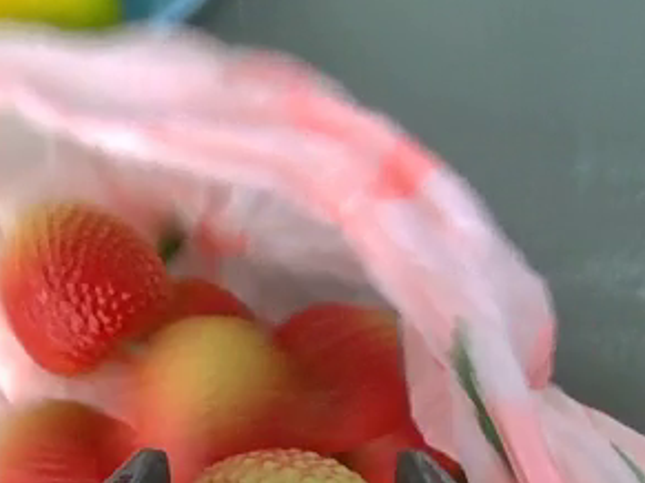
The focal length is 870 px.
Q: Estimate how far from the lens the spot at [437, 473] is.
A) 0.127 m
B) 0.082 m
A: A) 0.127 m
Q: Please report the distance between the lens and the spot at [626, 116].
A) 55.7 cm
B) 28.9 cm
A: B) 28.9 cm
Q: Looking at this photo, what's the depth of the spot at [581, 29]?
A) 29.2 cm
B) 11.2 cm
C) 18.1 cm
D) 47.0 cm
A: A) 29.2 cm
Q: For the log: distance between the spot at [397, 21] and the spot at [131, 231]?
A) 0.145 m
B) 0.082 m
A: A) 0.145 m
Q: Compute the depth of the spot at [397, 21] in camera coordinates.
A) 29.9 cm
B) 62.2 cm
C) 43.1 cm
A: A) 29.9 cm
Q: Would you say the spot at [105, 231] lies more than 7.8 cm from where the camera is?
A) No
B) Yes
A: B) Yes
